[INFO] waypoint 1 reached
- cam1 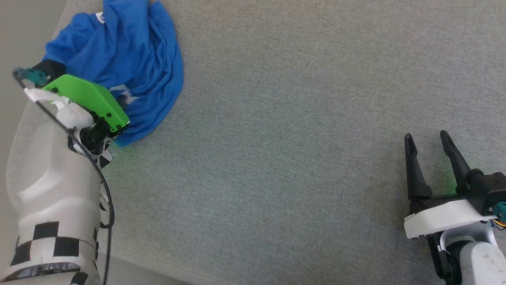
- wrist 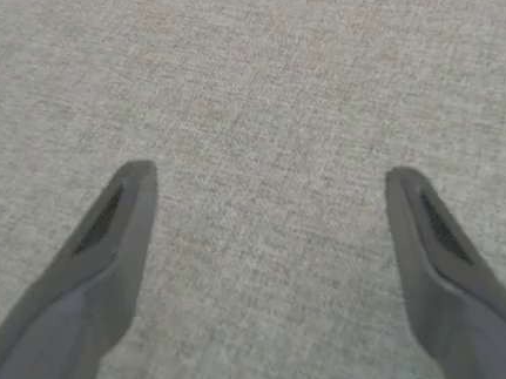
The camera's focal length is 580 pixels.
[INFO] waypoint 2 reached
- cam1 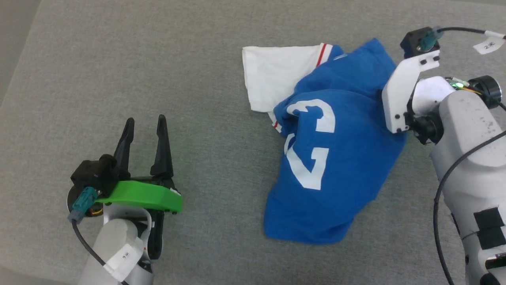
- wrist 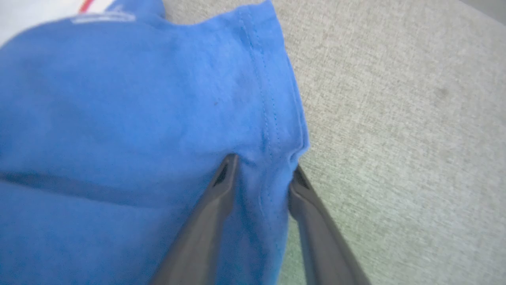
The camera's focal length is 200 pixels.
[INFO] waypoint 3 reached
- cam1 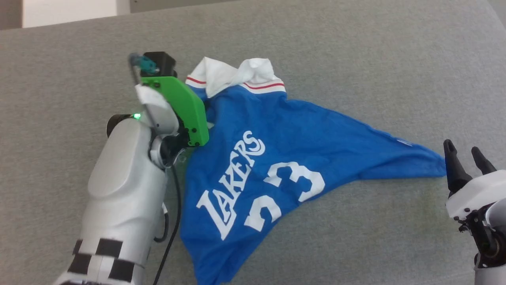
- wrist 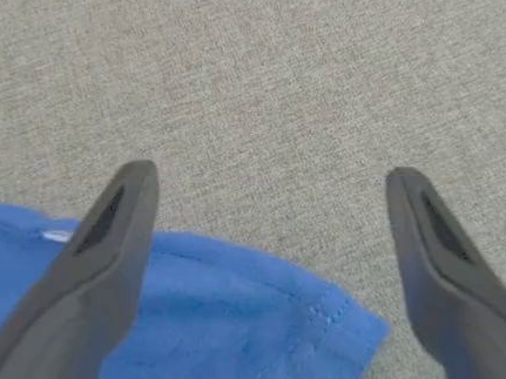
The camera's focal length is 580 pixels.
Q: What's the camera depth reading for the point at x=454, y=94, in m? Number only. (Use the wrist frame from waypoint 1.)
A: 0.137
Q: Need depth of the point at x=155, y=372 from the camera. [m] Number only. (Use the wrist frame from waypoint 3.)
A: 0.148
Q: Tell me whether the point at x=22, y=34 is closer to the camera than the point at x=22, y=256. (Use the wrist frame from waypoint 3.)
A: No
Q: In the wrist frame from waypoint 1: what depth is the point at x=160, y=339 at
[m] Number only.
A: 0.110
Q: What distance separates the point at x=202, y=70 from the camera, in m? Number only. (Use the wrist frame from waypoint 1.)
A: 0.156
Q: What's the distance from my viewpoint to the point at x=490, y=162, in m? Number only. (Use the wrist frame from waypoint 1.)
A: 0.123
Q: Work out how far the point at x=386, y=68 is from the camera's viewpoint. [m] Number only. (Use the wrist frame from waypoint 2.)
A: 0.104
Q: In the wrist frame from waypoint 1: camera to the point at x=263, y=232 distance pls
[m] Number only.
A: 0.121
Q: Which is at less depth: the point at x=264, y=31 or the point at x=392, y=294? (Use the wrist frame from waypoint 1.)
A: point at x=392, y=294
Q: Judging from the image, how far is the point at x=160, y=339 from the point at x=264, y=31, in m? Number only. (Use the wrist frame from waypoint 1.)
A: 0.093
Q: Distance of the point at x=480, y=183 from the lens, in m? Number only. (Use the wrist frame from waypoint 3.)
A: 0.164
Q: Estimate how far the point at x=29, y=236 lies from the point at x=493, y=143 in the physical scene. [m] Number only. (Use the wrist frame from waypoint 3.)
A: 0.138
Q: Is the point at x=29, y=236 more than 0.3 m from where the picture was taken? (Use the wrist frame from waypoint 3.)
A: No
